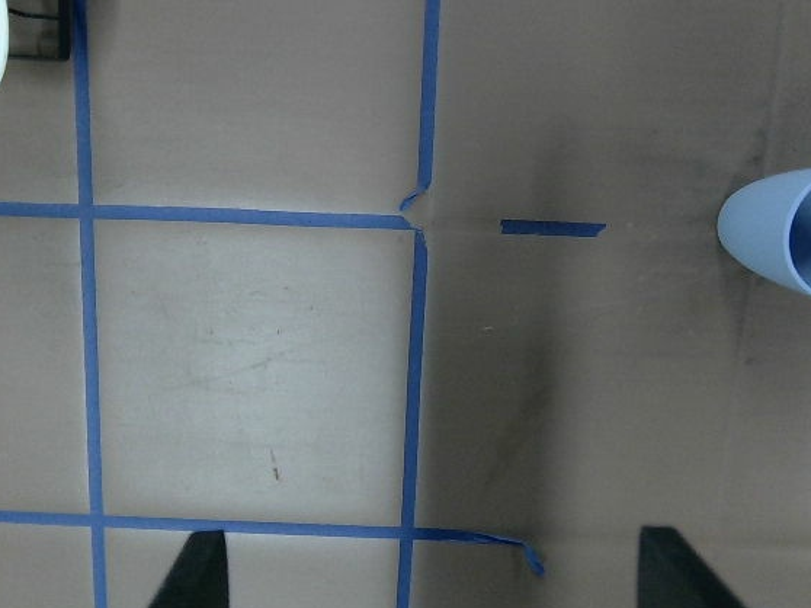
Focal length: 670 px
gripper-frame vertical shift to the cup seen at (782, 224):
0.073 meters up.
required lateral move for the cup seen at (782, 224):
Right.
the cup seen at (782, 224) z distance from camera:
0.379 meters.
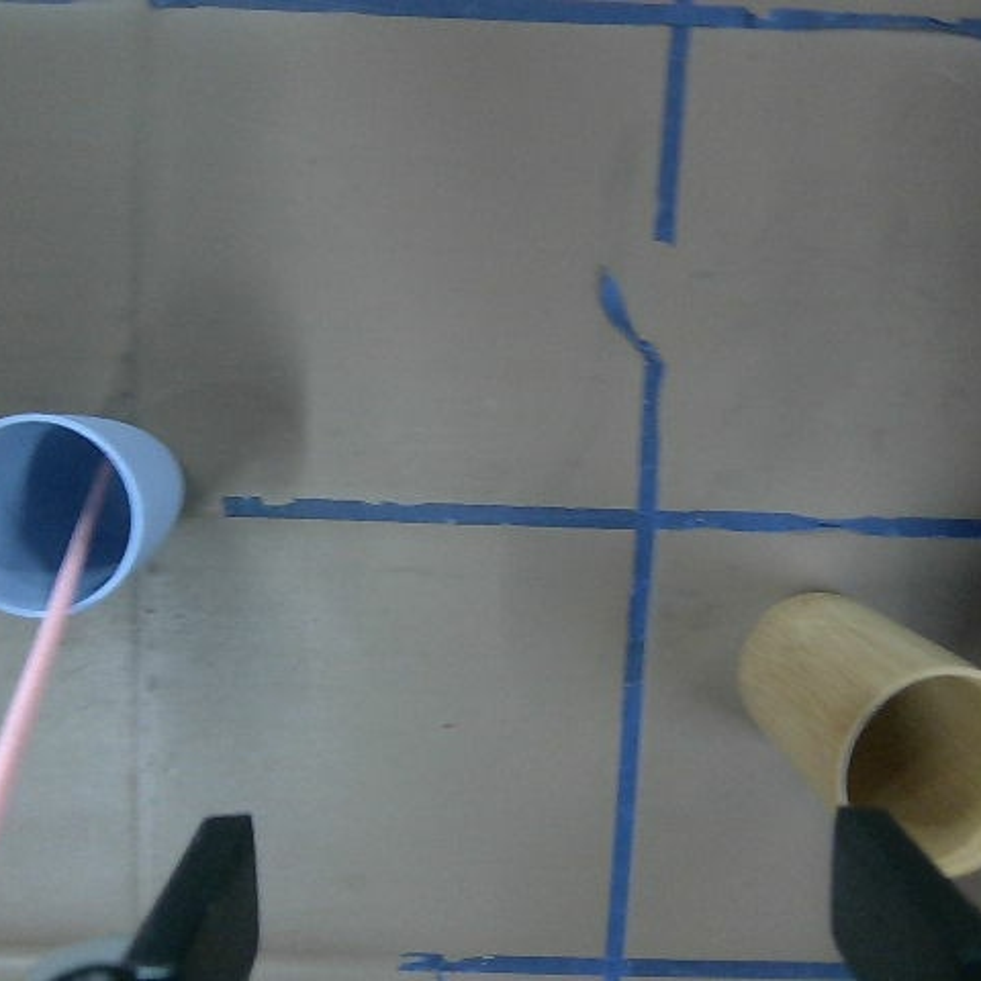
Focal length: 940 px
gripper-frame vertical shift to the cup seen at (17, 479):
0.038 meters up.
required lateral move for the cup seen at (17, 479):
Left.
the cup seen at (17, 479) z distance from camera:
0.439 meters.
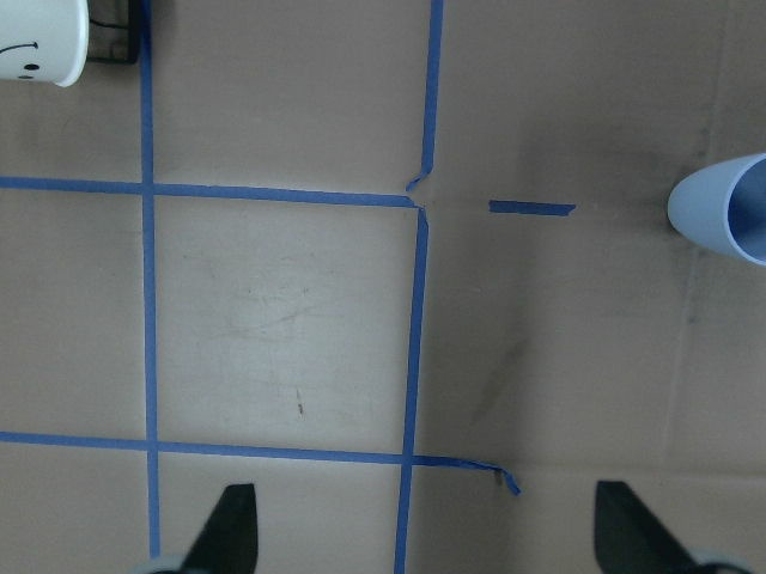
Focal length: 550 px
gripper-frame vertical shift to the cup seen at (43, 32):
0.198 meters up.
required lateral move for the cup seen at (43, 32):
Left.
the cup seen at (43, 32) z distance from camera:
0.345 meters.
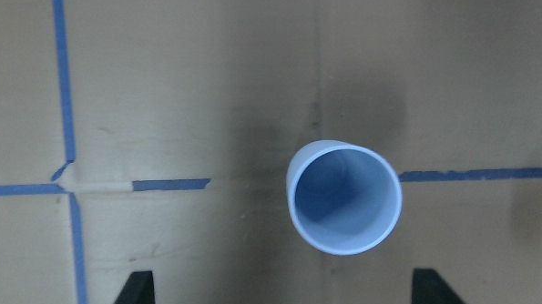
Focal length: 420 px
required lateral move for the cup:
Right.
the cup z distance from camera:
0.390 meters.
